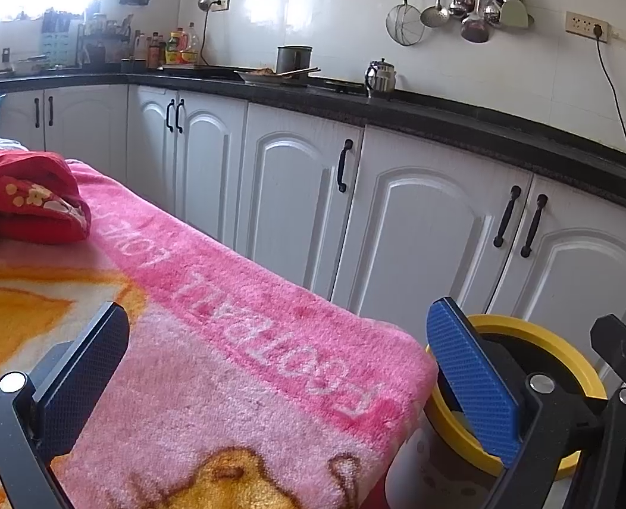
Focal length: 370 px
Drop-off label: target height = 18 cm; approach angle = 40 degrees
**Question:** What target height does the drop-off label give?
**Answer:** 18 cm

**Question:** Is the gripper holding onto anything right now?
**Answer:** No, its fingers are open with nothing held between them.

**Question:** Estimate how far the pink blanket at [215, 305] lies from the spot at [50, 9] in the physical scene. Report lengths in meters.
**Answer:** 2.079

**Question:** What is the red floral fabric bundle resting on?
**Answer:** It is resting on the fuzzy pink blanket.

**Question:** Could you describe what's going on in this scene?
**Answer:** This is a kitchen with white cabinets under a dark countertop that holds bottles, a pot and a metal kettle-like vessel. In the foreground, a fuzzy pink blanket with lettering and cartoon-like patterns covers a surface, with a red bundle of fabric on it. Utensils hang on the wall, and a bin-like container with a yellow rim stands near the cabinets.

